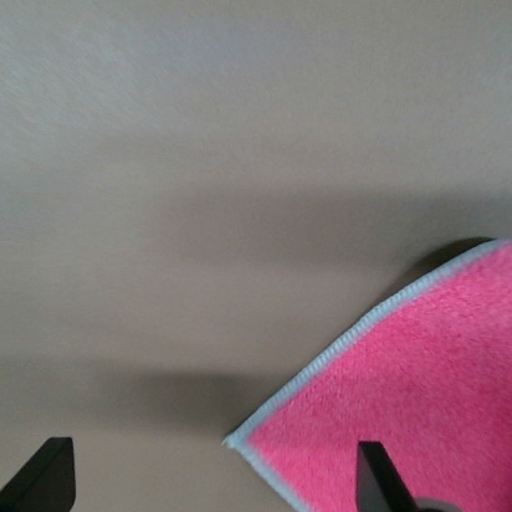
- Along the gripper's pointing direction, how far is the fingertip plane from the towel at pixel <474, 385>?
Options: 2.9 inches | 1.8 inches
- 1.8 inches
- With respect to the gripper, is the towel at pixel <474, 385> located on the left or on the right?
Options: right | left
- right
